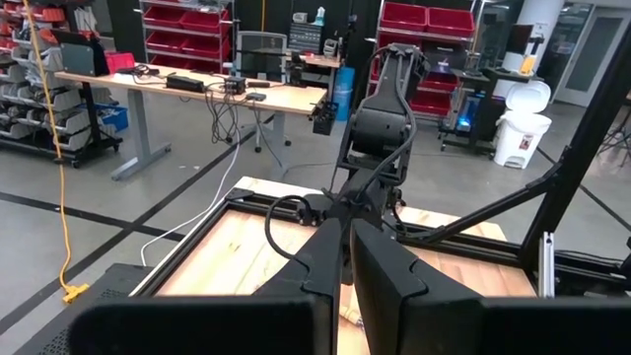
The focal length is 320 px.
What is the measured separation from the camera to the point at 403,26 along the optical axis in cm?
428.9

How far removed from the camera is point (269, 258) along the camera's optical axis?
67.7cm

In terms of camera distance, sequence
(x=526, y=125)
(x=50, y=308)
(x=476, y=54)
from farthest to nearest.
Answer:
(x=476, y=54), (x=526, y=125), (x=50, y=308)

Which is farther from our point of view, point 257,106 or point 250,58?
point 250,58

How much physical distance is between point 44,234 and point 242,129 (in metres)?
2.075

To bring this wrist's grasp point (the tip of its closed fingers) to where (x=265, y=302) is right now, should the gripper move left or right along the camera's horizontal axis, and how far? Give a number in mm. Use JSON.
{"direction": "left", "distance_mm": 16}

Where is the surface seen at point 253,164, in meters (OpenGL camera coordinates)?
(-0.620, 0.155, -3.080)

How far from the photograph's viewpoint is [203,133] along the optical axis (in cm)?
362.9

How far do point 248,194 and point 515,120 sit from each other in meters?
3.551

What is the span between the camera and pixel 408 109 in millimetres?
405

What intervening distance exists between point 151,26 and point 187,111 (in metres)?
1.698

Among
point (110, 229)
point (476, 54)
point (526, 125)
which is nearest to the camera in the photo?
point (110, 229)

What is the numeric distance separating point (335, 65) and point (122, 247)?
3437 mm

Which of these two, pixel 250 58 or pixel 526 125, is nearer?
pixel 250 58

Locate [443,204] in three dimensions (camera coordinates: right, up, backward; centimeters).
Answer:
(108.1, -21.0, -275.8)

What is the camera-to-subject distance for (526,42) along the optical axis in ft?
11.182

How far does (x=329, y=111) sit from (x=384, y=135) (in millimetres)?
2066

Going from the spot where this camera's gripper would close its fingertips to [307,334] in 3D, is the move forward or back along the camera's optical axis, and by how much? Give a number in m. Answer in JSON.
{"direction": "back", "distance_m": 0.071}

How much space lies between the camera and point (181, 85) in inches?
85.05

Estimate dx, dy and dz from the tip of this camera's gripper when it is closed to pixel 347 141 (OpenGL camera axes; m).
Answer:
(0.027, 0.068, -0.294)

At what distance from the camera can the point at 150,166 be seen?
9.325 ft

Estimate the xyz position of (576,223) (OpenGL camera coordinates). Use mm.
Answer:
(2197, -366, -2689)

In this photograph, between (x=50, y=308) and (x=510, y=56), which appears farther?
(x=510, y=56)

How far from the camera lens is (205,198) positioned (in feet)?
8.089

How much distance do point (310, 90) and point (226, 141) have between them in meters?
1.327

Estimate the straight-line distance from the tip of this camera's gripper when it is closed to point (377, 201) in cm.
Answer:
26.4

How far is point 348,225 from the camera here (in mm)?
366
